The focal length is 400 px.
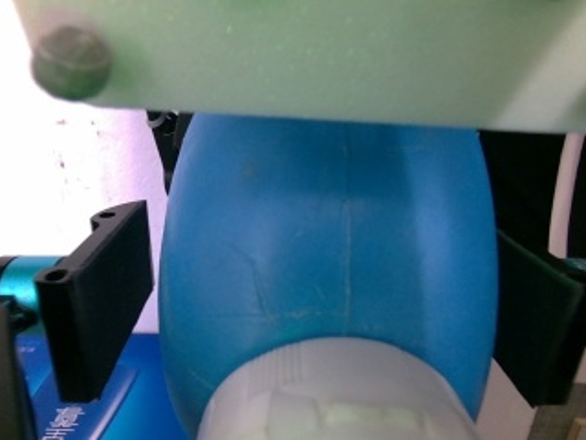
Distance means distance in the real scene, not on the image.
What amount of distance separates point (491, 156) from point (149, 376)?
33.9 centimetres

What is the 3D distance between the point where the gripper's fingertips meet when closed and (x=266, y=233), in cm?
5.0

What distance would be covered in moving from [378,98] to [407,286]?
0.109 feet

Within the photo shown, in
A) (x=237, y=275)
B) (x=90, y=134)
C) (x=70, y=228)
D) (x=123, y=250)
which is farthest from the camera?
(x=70, y=228)

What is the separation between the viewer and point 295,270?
0.205 ft

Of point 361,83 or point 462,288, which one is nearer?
point 361,83

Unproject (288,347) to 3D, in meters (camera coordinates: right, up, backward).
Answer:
(-0.001, -0.020, -0.062)

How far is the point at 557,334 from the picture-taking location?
0.249ft

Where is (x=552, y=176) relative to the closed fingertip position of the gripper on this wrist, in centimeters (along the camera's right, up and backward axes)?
(22.6, 4.0, -25.5)

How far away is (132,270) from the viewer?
0.094 m

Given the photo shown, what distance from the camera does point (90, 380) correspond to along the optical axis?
0.242 feet

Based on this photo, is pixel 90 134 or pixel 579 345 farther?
pixel 90 134

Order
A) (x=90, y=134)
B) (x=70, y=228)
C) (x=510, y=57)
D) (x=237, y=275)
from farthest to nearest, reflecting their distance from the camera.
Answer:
1. (x=70, y=228)
2. (x=90, y=134)
3. (x=237, y=275)
4. (x=510, y=57)

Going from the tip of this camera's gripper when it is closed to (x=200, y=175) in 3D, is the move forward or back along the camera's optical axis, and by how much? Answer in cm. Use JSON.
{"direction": "back", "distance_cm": 4.5}

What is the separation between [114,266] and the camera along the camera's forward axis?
84 mm

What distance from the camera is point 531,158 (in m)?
0.364

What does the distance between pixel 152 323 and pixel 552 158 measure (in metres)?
0.374

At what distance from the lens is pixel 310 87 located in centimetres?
4.1

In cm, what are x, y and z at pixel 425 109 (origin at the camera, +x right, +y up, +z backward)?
(1.4, 1.2, -4.3)

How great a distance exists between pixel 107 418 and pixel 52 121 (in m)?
0.211

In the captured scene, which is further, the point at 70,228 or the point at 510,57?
the point at 70,228

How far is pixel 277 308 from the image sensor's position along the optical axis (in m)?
0.062

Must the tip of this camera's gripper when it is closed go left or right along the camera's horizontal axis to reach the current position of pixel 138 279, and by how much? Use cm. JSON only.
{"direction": "left", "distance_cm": 4.0}

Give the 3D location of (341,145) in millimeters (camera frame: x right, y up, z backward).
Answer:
(8, 12, -64)

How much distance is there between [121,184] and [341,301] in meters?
0.272

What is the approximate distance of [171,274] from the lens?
0.222 feet
